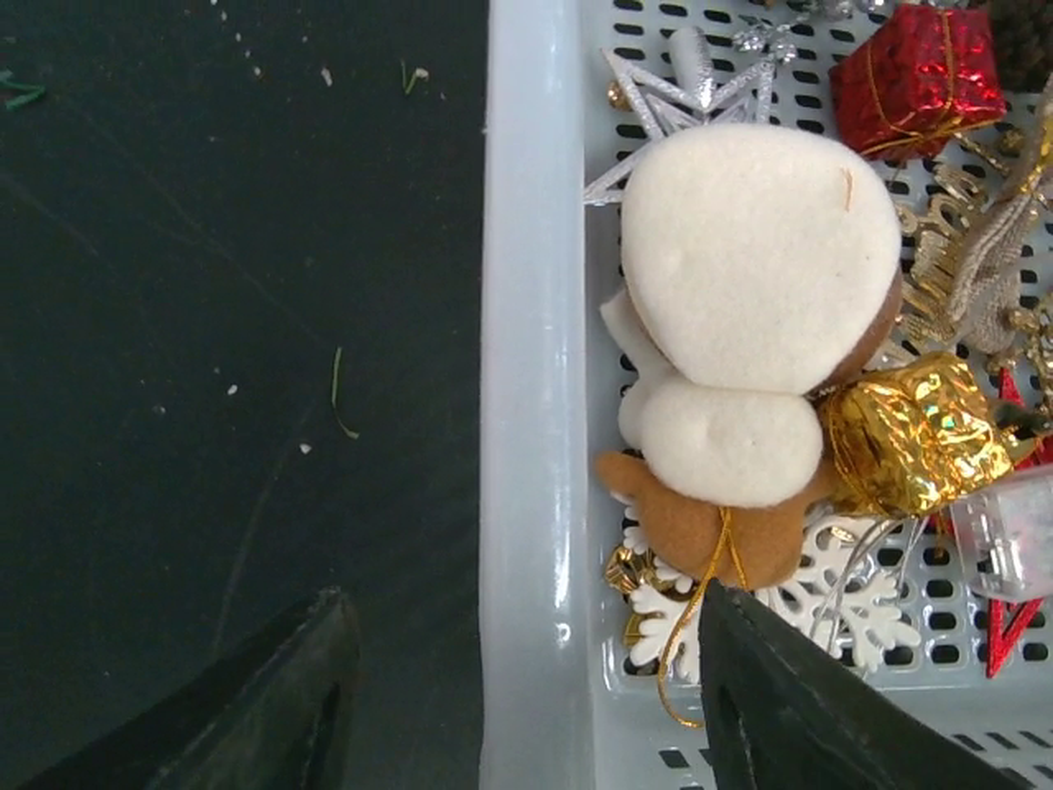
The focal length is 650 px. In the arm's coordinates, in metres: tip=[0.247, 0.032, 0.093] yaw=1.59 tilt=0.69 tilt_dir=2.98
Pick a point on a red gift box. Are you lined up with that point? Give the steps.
Red gift box: at (918, 83)
Spot straight below the gripper: (494, 593)
Offset right in the image ≈ 0.120 m
Offset up in the image ≈ 0.144 m
Image right, in the arm's axes = (cos(yaw), sin(yaw)) = (cos(1.59), sin(1.59)) = (-0.019, 1.000)
Image up, in the arm's axes = (-sin(yaw), cos(yaw)) = (-1.000, -0.019)
Move = offset right * image right + offset up * image up = 0.120 * (-0.019, 1.000) + 0.144 * (-1.000, -0.019) = (-0.146, 0.117) m
Goal = tip + move = (0.247, 0.032) + (-0.146, 0.117) = (0.101, 0.149) m
Distance to move = sqrt((-0.146)^2 + 0.117^2) = 0.187 m
Lined up (within 0.02 m)? 0.187 >= 0.02, so no
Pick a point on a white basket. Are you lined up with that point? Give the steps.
White basket: at (571, 723)
Spot straight below the gripper: (494, 593)
Offset right in the image ≈ 0.021 m
Offset up in the image ≈ -0.033 m
Image right, in the arm's axes = (cos(yaw), sin(yaw)) = (cos(1.59), sin(1.59)) = (-0.019, 1.000)
Image up, in the arm's axes = (-sin(yaw), cos(yaw)) = (-1.000, -0.019)
Move = offset right * image right + offset up * image up = 0.021 * (-0.019, 1.000) + (-0.033) * (-1.000, -0.019) = (0.033, 0.022) m
Goal = tip + move = (0.247, 0.032) + (0.033, 0.022) = (0.280, 0.054) m
Distance to move = sqrt(0.033^2 + 0.022^2) = 0.040 m
Lined up (within 0.02 m)? 0.040 >= 0.02, so no
